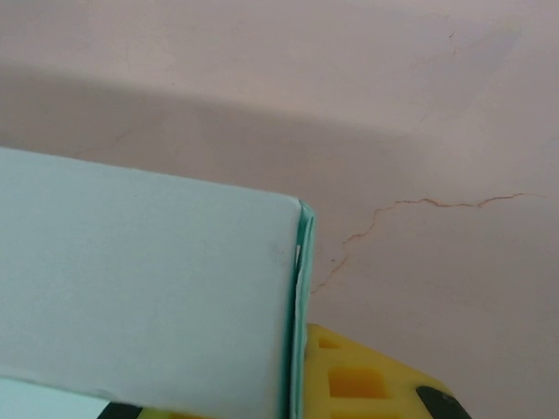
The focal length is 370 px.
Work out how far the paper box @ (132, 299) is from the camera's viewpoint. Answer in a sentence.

From the lens, the paper box @ (132, 299) is about 6.1 cm away.

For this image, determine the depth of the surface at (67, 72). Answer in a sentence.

The z-distance from the camera to the surface at (67, 72) is 20.2 cm.

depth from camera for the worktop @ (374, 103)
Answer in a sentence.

Looking through the camera, the worktop @ (374, 103) is about 19.4 cm away.

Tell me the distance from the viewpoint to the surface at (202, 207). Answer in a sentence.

The distance between the lens and the surface at (202, 207) is 6.8 cm.

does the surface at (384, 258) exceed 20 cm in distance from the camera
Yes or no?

No

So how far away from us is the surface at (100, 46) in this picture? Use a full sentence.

The camera's distance to the surface at (100, 46) comes out to 20.9 cm.

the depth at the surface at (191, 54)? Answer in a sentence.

Measured from the camera, the surface at (191, 54) is 20.6 cm away.

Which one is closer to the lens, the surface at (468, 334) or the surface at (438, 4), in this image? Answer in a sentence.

Out of the surface at (468, 334) and the surface at (438, 4), closest to the camera is the surface at (468, 334).

